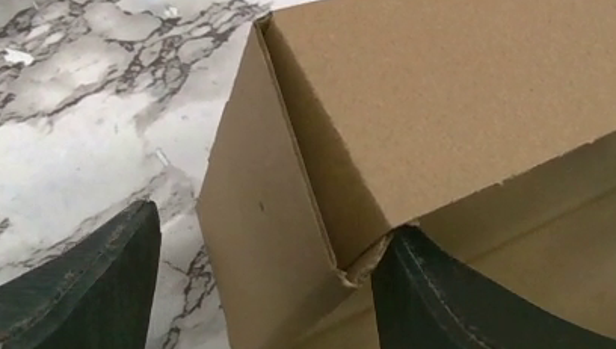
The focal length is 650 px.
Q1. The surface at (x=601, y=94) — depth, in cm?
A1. The z-distance from the camera to the surface at (x=601, y=94) is 13.2 centimetres.

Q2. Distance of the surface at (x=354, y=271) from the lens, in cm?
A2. The surface at (x=354, y=271) is at a depth of 12.1 centimetres.

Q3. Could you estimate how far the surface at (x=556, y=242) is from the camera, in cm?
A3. The estimated depth of the surface at (x=556, y=242) from the camera is 23.3 centimetres.

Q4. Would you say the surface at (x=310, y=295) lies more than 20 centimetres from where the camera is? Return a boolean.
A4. False

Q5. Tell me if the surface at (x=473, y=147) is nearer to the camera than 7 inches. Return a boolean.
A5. True

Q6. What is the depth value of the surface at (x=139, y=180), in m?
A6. The surface at (x=139, y=180) lies at roughly 0.199 metres from the camera.

